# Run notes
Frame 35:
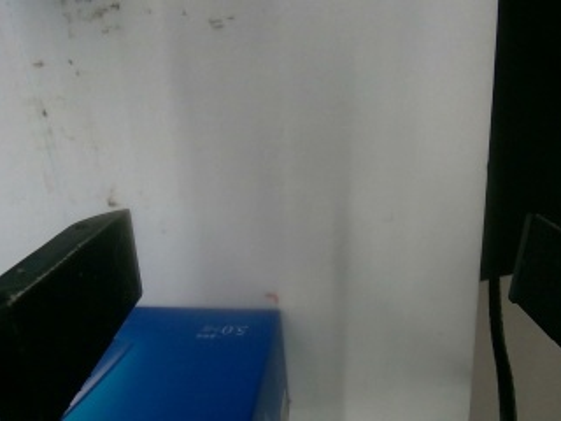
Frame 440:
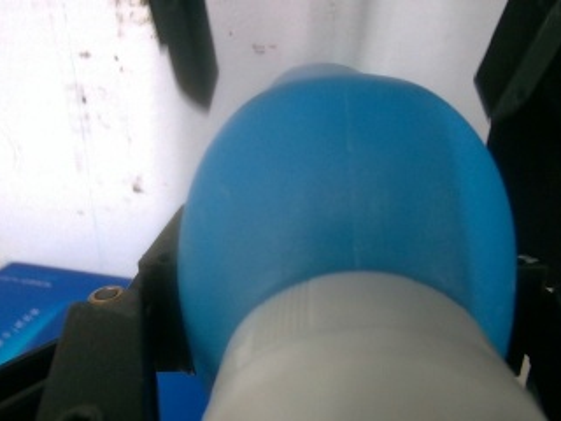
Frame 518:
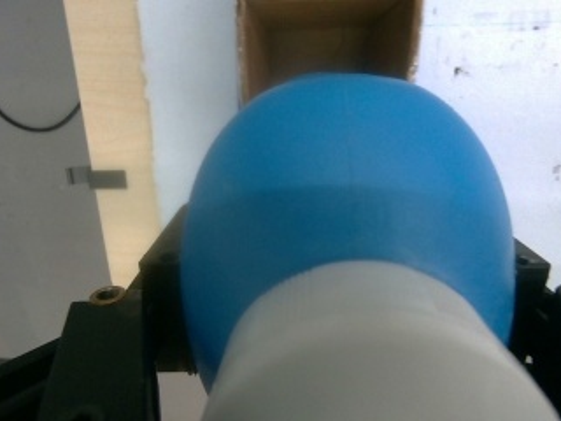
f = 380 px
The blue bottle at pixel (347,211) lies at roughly 7.4 cm from the camera.
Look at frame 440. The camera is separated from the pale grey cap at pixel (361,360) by 5.1 cm.
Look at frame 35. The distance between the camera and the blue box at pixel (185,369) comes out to 22.8 cm.
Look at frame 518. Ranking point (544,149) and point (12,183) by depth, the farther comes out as point (12,183).
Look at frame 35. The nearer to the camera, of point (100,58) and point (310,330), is point (100,58).
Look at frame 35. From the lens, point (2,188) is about 28.9 cm away.
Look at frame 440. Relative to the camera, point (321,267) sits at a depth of 7.2 cm.
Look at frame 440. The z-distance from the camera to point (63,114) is 29.1 cm.
